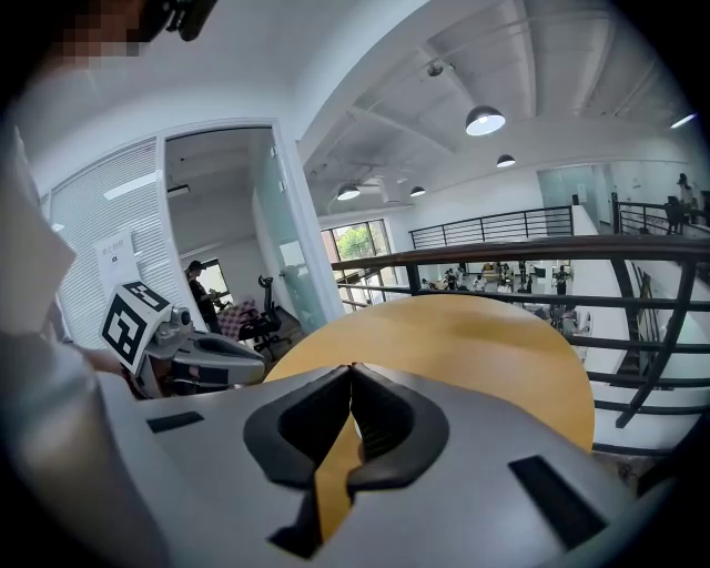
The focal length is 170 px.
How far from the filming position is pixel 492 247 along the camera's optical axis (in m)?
0.565

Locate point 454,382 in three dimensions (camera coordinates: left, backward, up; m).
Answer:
(-0.240, -0.333, -0.247)

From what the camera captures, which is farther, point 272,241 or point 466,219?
point 466,219

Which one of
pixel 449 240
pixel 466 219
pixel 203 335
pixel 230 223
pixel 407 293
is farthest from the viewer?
pixel 449 240

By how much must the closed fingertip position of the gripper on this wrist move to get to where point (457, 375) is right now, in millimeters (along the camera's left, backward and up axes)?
(-264, -241, -187)

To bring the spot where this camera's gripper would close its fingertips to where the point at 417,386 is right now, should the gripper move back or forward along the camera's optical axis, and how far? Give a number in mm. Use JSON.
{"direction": "back", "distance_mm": 36}

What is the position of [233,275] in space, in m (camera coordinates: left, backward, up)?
(2.893, -3.480, 0.102)

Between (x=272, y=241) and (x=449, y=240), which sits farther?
(x=449, y=240)

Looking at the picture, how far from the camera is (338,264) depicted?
1489mm

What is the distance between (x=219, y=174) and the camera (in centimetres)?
237.5

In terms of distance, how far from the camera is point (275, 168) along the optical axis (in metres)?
1.251

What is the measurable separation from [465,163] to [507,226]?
2.552 metres

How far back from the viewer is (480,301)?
621 mm

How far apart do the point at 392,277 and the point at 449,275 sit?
6.973 feet

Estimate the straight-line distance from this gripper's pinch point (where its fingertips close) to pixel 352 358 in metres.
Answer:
0.487

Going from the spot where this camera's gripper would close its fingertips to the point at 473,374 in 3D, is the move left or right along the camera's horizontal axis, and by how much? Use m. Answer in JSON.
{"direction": "right", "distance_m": 0.298}

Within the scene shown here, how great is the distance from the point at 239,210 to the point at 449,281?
6750 millimetres

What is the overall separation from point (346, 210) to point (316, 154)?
6.405 feet

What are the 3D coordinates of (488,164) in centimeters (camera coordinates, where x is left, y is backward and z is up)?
(-428.0, -386.9, 369.8)

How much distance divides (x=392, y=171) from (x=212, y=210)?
5.184 meters

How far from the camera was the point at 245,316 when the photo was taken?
7.298 feet

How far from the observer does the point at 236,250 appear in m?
3.472

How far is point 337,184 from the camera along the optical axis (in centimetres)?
455.8

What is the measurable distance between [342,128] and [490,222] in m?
5.413

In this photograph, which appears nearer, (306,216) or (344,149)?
(306,216)

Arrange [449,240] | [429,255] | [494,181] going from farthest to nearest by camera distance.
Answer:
[449,240]
[494,181]
[429,255]

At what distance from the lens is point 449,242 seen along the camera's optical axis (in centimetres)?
600.7
